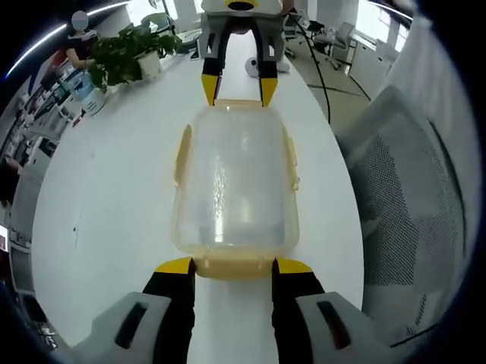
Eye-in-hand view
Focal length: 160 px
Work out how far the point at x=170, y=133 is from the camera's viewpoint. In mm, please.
Approx. 301 mm.
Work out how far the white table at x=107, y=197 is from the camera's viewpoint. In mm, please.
Approx. 248 mm.
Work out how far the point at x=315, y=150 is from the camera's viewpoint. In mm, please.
Approx. 261 mm.
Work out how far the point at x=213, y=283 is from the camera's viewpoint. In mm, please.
Approx. 181 mm.
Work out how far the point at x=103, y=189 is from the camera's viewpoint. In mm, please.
Approx. 257 mm.
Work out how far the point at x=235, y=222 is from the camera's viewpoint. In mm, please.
Approx. 177 mm.
